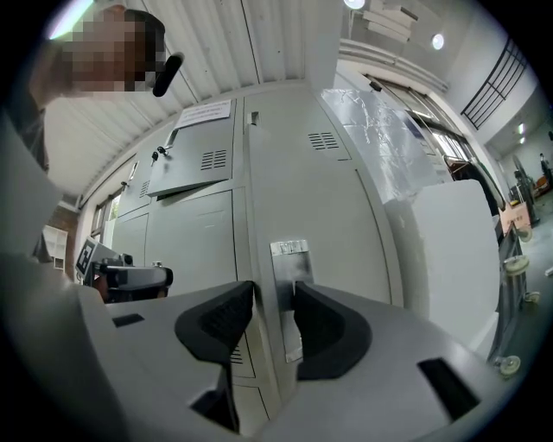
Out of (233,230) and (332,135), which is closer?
(233,230)

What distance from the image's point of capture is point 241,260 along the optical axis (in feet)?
0.79

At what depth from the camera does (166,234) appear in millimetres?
275

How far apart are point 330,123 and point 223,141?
1.051ft

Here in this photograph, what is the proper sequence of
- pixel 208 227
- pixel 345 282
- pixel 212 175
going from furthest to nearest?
pixel 212 175 → pixel 208 227 → pixel 345 282

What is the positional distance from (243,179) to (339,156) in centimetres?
23.9

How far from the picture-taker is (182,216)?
0.932 feet

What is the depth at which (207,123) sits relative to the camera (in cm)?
36.1

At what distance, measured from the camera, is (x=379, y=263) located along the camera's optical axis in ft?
0.68

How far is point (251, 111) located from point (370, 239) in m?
0.51

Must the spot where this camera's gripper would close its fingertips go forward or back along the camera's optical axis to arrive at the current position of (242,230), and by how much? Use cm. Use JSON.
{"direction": "forward", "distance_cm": 15.1}

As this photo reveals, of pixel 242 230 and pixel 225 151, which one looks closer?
pixel 242 230

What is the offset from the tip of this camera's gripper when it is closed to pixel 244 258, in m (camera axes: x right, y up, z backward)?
(-0.056, -0.023, -0.134)

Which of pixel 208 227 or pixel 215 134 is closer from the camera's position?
pixel 208 227

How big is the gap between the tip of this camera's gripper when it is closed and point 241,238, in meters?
0.16

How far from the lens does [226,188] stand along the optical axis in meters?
0.29

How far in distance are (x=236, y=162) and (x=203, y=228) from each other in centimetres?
18.0

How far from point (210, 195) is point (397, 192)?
51.9 cm

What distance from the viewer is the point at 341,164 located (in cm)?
27.9

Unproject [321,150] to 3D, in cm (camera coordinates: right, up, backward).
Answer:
(11.1, 17.0, -29.5)

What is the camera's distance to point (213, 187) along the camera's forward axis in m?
0.30

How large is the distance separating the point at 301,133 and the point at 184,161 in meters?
0.34

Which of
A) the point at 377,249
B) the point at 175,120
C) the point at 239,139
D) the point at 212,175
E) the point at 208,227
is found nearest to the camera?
the point at 377,249

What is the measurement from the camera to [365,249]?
211 mm

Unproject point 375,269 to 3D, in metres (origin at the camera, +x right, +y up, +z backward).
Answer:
(0.187, -0.097, -0.205)

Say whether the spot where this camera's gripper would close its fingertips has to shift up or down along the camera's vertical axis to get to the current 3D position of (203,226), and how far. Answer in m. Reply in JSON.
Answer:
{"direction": "up", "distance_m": 0.036}

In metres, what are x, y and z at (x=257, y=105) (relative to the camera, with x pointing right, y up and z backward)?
(-0.069, 0.406, -0.380)
